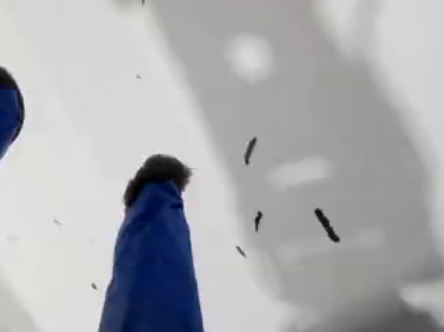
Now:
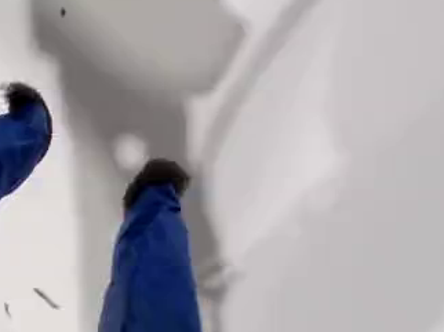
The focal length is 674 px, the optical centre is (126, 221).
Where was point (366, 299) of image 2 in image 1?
out of view
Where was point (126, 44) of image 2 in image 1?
out of view
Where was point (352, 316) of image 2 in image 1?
out of view
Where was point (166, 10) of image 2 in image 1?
out of view
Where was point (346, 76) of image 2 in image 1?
out of view
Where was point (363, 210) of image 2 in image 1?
out of view
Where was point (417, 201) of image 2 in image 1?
out of view
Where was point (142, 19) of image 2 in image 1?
out of view
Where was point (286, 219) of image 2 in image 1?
out of view
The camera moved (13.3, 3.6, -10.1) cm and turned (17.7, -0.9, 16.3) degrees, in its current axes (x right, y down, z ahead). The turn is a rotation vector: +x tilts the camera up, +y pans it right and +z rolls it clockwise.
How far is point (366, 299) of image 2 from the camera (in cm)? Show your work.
Same point in image 1: out of view, so can't triangulate
Estimated depth ≈ 30.7 cm
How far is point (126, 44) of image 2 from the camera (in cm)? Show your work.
Same point in image 1: out of view, so can't triangulate
Estimated depth ≈ 29.1 cm
